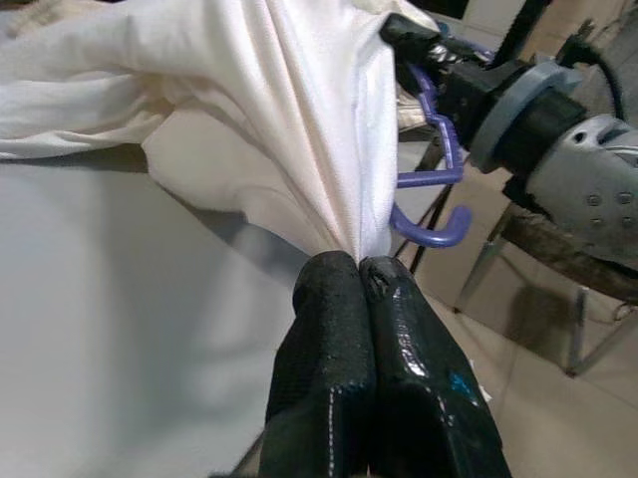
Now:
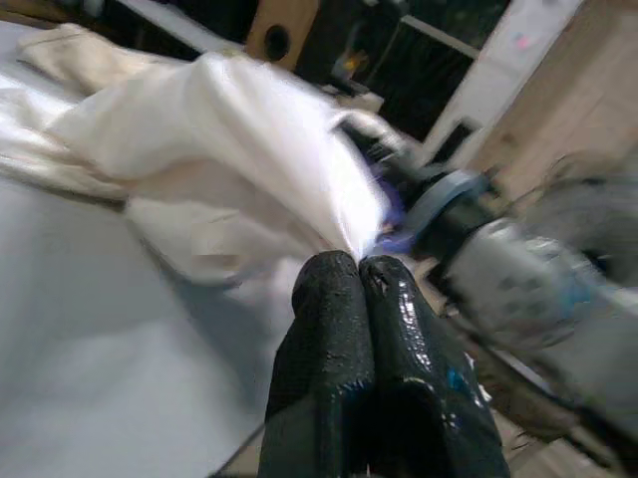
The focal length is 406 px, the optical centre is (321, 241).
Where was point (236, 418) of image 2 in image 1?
hidden
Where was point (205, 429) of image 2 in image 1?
[255, 366]
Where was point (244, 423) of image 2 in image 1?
hidden
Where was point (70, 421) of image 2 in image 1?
[119, 381]
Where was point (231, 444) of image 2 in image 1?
hidden
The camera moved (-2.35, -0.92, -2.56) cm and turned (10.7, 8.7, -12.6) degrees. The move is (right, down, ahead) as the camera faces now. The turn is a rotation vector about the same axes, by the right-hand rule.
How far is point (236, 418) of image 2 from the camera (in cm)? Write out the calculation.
Match in image 1: hidden, so can't triangulate
Depth by eye ~ 24.0 cm
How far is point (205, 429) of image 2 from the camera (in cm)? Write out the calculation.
Match in image 1: (255, 366)
Lens distortion: small
Without the rotation = (255, 366) rotated by (-10.7, -8.7, 12.6) degrees = (144, 435)
Disparity in x = 144 - 205 = -61 px
Pixels from centre = 144 - 321 = -177 px
Depth = (focal length * move right - pixels from centre * move ahead) / disparity = (406 * (-2.35) - (-177) * (-2.56)) / (-61) = (-954.1 - 453.12) / (-61) = -1407.22 / (-61) = 23.1 cm
